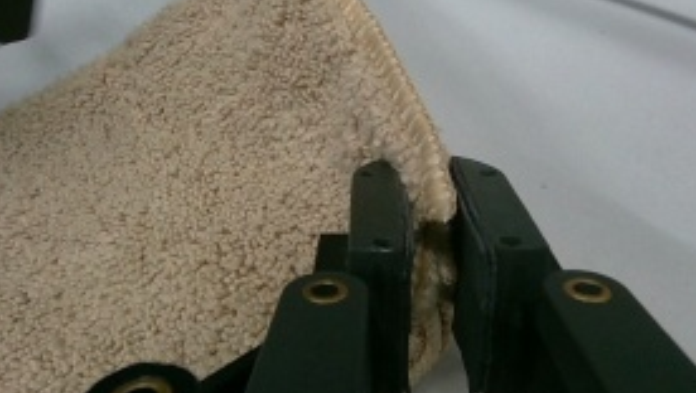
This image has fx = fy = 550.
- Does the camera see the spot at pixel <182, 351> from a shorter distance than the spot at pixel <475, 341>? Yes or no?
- No.
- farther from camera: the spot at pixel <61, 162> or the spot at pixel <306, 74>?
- The spot at pixel <61, 162>.
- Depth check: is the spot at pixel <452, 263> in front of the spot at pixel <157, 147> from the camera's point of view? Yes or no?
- Yes.
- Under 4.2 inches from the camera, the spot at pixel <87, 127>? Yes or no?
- No.
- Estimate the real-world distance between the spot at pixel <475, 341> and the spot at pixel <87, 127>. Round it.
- 6 inches.
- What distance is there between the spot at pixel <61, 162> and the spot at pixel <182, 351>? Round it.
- 4 inches.
